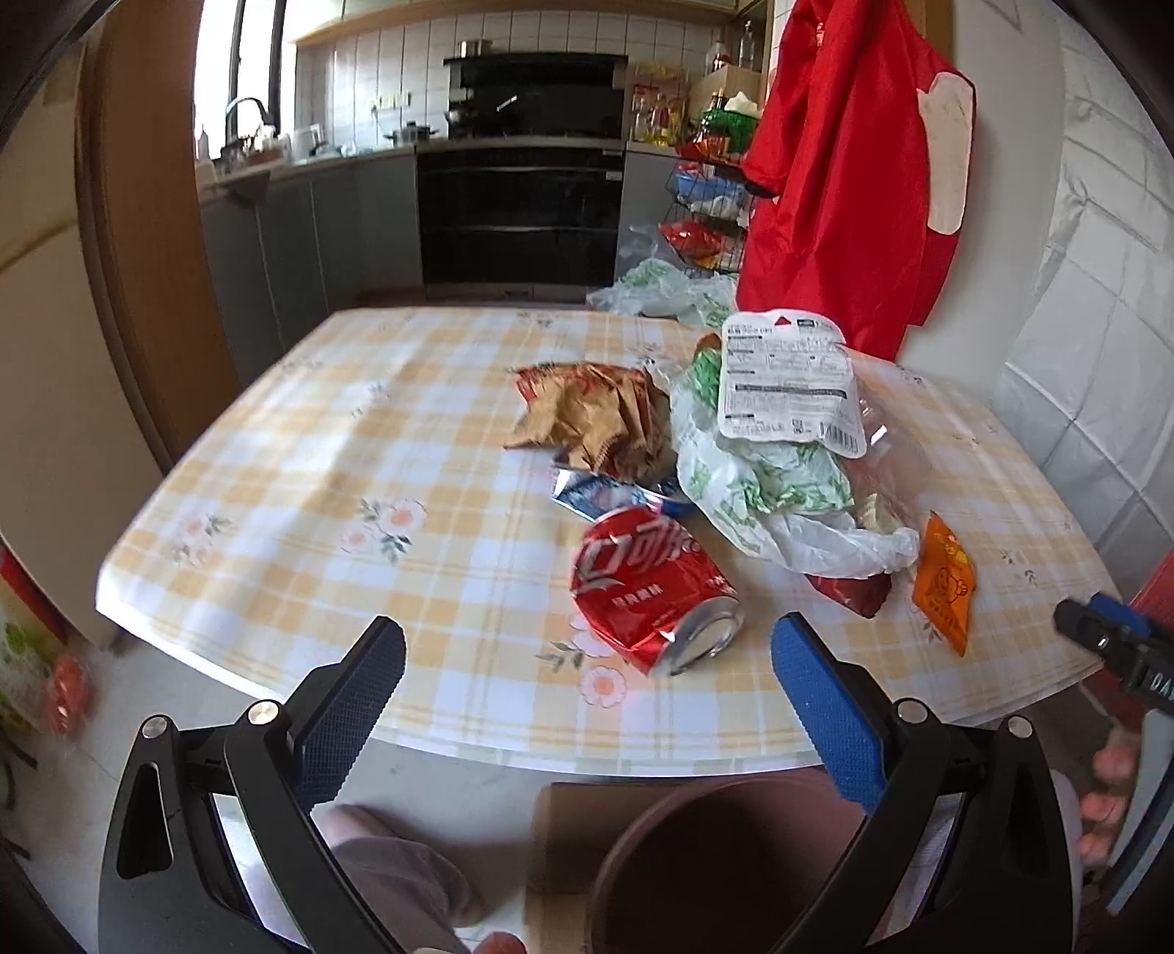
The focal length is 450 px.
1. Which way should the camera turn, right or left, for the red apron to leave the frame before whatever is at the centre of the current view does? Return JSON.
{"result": "left"}
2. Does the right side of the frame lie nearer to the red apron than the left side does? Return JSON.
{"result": "yes"}
